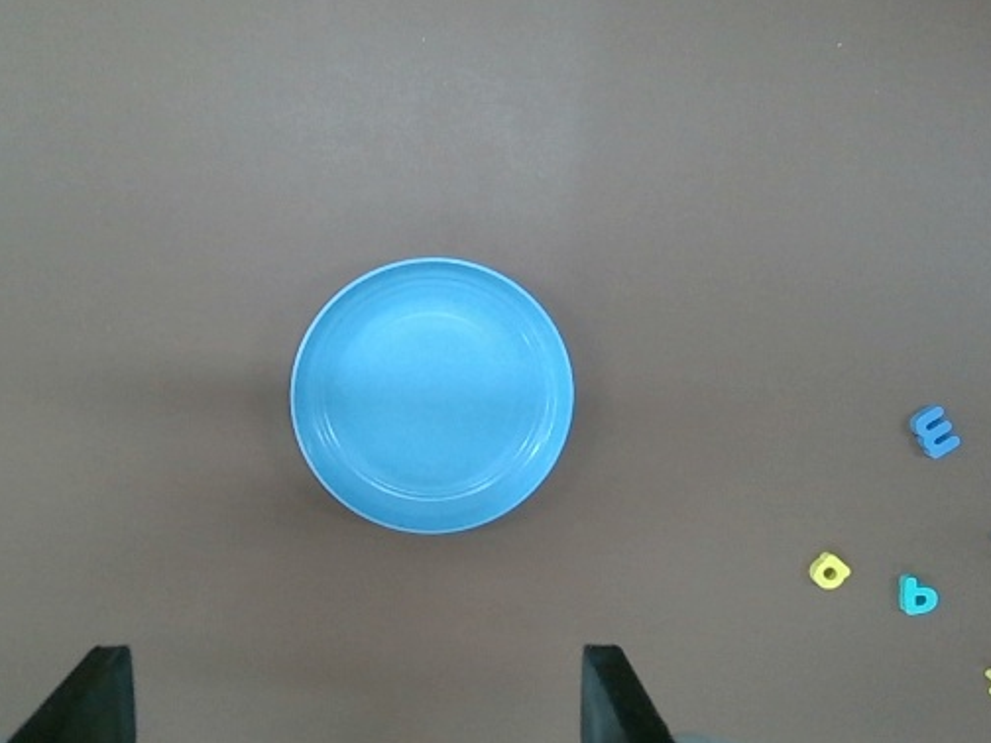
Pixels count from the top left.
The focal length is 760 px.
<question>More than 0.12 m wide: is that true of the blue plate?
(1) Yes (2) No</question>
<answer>(1) Yes</answer>
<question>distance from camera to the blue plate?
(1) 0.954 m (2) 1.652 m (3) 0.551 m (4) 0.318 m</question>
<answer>(3) 0.551 m</answer>
